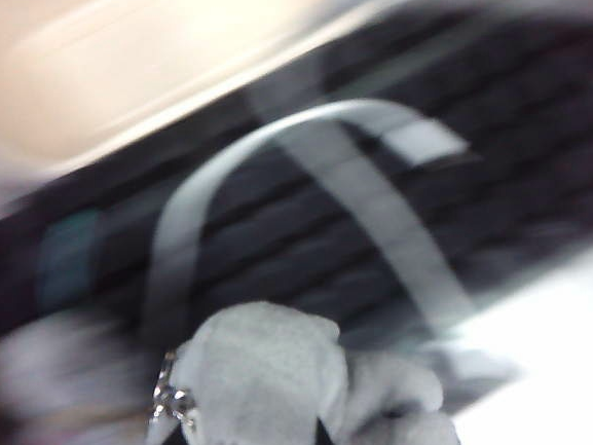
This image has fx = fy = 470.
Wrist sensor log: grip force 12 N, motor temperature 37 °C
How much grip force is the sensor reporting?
The sensor is reporting a grip force of 12 N.

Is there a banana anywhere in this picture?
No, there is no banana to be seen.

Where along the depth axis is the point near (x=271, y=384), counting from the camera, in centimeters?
8.9 centimetres

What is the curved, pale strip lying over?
It is lying over a dark surface with a pattern of ridges or rows.

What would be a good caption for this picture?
A motion-blurred close-up of a soft grey object and a pale looping band against a dark background.

